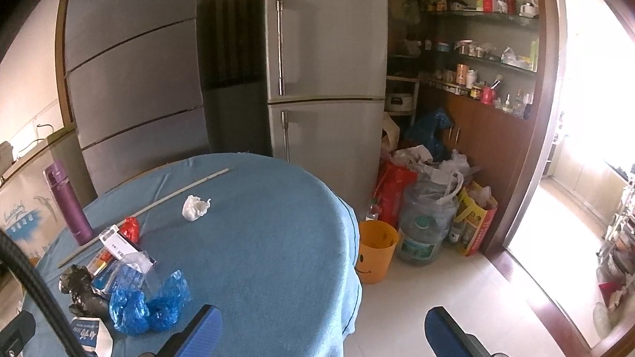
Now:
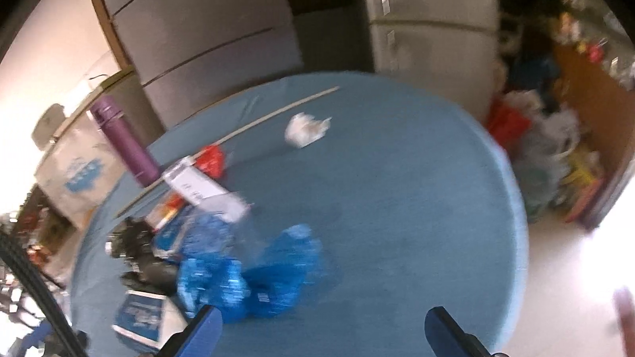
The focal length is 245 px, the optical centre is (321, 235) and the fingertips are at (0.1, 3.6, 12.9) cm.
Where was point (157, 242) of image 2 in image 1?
[94, 284]
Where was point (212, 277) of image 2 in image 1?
[128, 301]
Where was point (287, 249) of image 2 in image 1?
[173, 286]
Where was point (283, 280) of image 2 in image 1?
[170, 305]
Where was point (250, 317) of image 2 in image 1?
[150, 328]
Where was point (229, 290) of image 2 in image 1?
[138, 308]
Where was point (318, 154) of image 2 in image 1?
[202, 225]
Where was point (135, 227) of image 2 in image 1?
[79, 272]
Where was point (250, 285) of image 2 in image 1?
[150, 309]
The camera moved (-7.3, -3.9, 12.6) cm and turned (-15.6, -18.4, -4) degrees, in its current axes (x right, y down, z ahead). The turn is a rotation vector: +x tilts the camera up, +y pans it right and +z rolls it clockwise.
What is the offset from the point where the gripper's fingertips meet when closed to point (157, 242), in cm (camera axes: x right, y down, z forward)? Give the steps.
Match in image 1: (94, 284)
Lens distortion: too large to triangulate
Depth: about 23.1 cm
Right of the camera: about -18.5 cm
Down from the camera: about 0.8 cm
From the fingertips = (right, down, depth) - fingertips = (-18.5, 0.8, 23.1) - (0.1, 3.6, 12.9) = (-18.6, -2.8, 10.2) cm
Would the fingertips close on that exact spot? no
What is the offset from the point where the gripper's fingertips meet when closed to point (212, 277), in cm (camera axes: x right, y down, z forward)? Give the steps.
Match in image 1: (128, 301)
Lens distortion: too large to triangulate
Depth: about 17.5 cm
Right of the camera: about -8.5 cm
Down from the camera: about 3.3 cm
From the fingertips = (right, down, depth) - fingertips = (-8.5, 3.3, 17.5) - (0.1, 3.6, 12.9) = (-8.6, -0.3, 4.6) cm
Would the fingertips close on that exact spot? no
